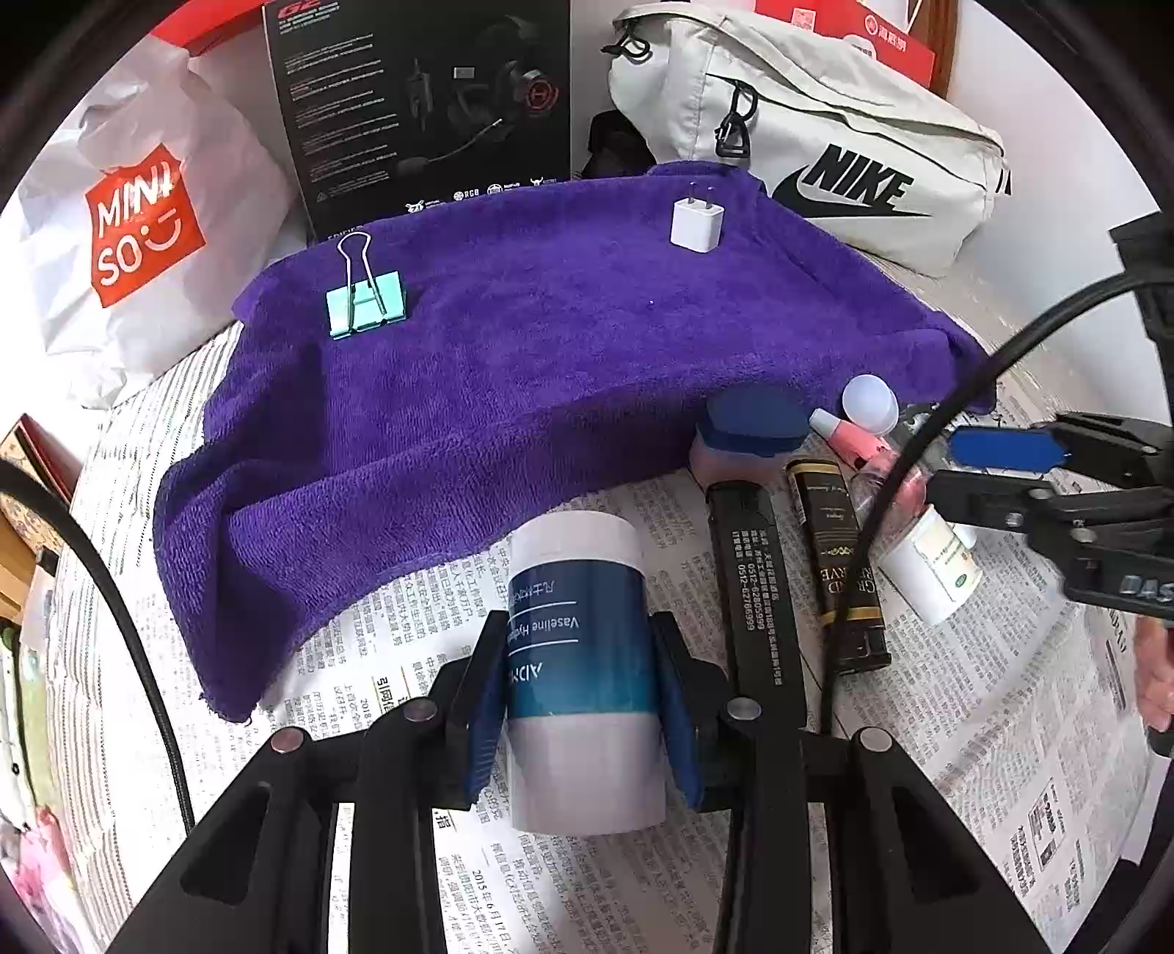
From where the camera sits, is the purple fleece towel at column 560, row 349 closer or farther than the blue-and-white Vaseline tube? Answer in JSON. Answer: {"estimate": "farther"}
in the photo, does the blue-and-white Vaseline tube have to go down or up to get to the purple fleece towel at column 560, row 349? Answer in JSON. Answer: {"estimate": "up"}
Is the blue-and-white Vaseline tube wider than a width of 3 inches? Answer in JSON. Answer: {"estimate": false}
